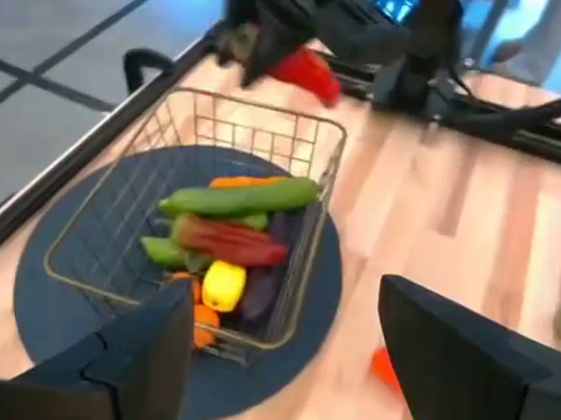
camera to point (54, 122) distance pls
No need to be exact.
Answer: 188 centimetres
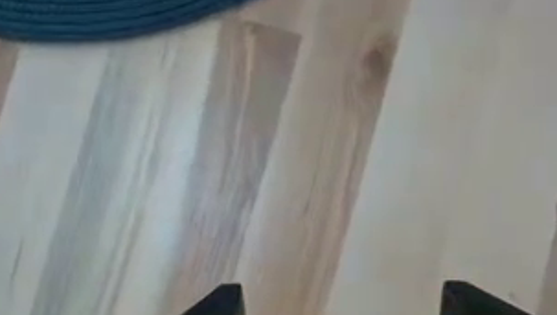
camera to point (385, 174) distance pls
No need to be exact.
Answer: 27 centimetres
